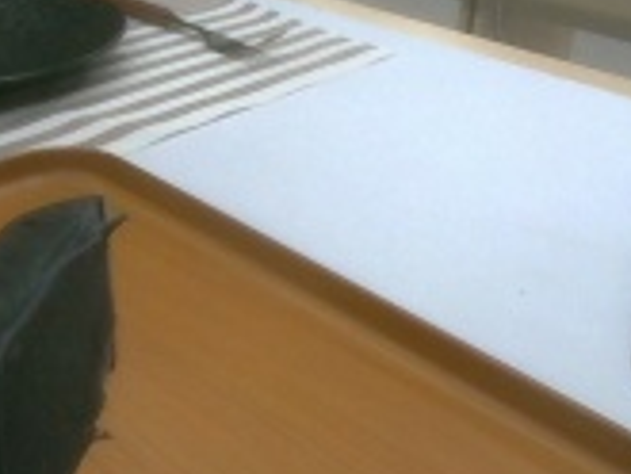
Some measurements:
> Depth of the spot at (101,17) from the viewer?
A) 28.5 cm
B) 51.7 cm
B
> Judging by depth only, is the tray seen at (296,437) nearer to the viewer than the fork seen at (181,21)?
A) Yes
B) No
A
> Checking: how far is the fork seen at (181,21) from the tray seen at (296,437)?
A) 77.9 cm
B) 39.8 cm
B
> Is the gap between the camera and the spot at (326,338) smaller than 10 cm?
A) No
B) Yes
A
